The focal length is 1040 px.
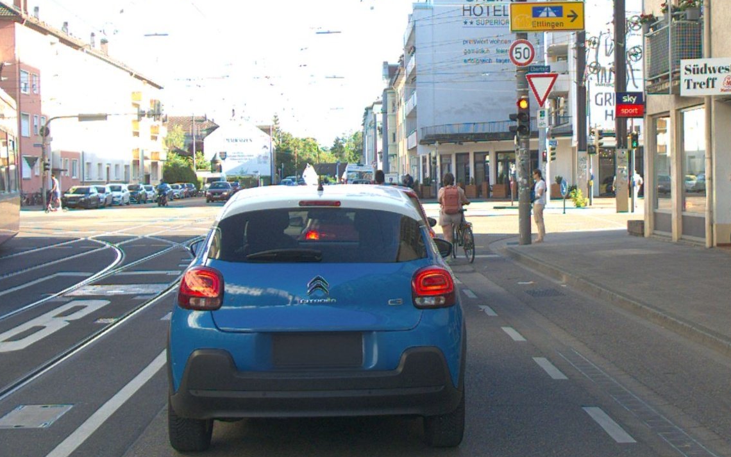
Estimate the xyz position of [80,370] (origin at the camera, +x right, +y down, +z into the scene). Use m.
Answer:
(-2.33, 1.11, 8.71)

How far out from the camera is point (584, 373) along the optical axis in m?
8.47

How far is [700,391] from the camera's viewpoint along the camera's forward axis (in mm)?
7450

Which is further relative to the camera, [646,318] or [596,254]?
[596,254]

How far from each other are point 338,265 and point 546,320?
6.54 meters

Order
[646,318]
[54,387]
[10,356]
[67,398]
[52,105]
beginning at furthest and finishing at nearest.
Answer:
1. [52,105]
2. [646,318]
3. [10,356]
4. [54,387]
5. [67,398]

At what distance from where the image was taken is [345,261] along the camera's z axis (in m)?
5.64

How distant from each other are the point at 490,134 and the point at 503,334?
56.3 meters

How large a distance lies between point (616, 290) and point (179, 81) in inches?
1210

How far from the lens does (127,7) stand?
167 feet

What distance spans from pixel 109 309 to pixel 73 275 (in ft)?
15.9

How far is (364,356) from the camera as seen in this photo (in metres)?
5.53

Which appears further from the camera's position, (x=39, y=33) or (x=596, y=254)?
(x=39, y=33)

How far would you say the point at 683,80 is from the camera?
690 inches

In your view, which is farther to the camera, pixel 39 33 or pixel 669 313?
pixel 39 33

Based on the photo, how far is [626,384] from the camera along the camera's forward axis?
7.94m

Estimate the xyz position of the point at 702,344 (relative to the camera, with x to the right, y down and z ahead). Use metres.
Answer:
(3.14, 1.03, 9.52)

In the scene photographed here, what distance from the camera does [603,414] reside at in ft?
22.9

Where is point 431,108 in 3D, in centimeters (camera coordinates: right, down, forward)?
(472, -819, 7373)

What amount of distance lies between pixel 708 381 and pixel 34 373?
211 inches

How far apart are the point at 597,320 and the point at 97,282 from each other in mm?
8222

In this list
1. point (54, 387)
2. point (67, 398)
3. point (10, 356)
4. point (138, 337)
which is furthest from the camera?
point (138, 337)

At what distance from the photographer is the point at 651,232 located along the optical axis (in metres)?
22.9
